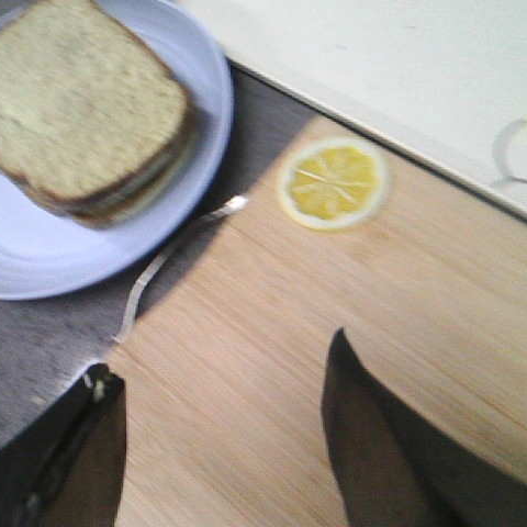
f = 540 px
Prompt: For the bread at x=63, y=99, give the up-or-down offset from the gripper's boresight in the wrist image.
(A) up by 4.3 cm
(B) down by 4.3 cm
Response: (A) up by 4.3 cm

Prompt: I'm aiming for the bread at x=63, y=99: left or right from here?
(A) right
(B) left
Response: (B) left

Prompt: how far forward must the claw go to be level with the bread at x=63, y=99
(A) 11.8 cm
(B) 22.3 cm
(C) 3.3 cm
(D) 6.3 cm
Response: (B) 22.3 cm

